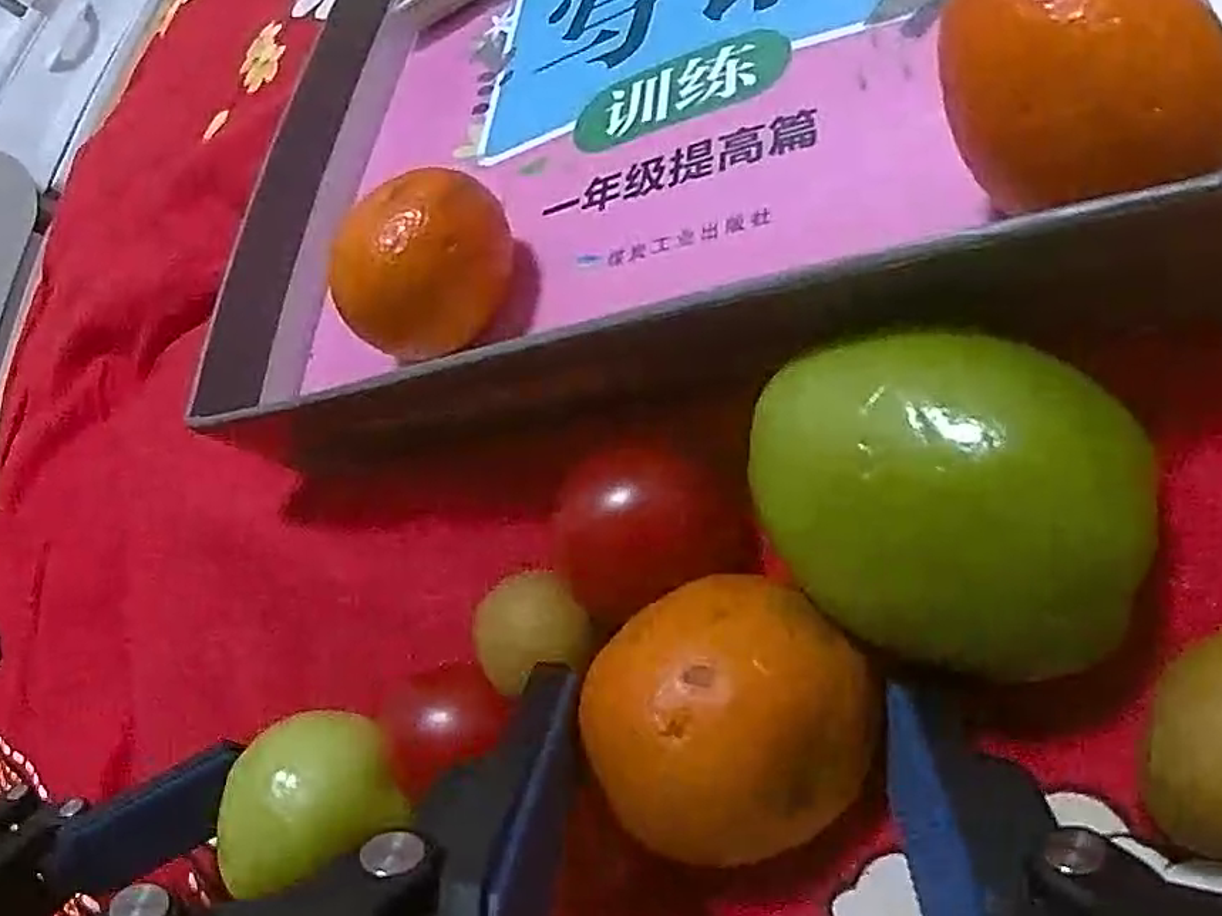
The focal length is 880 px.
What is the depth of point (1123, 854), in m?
0.076
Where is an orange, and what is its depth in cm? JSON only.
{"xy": [727, 713], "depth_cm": 10.0}
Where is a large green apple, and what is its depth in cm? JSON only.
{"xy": [956, 495], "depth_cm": 9.2}
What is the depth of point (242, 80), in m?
0.302
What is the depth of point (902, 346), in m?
0.101
